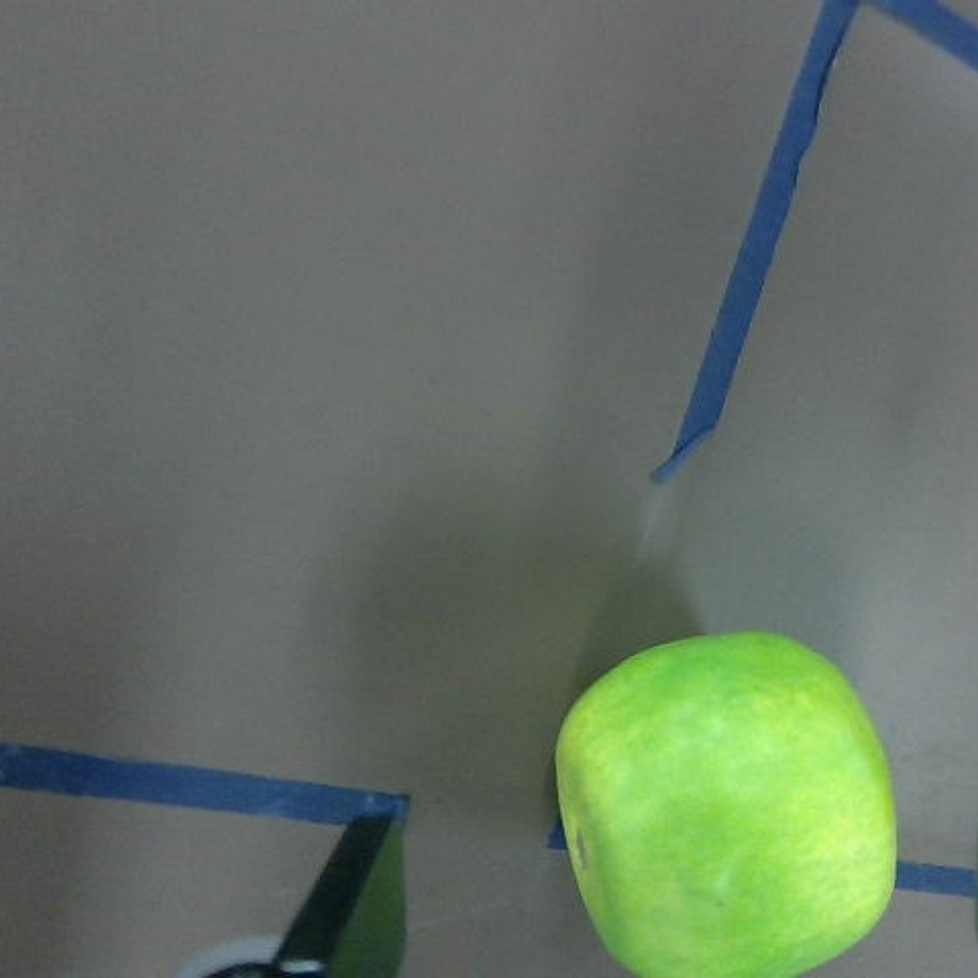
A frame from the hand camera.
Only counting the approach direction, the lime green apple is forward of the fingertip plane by 3.9 cm.
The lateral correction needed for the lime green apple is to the right.
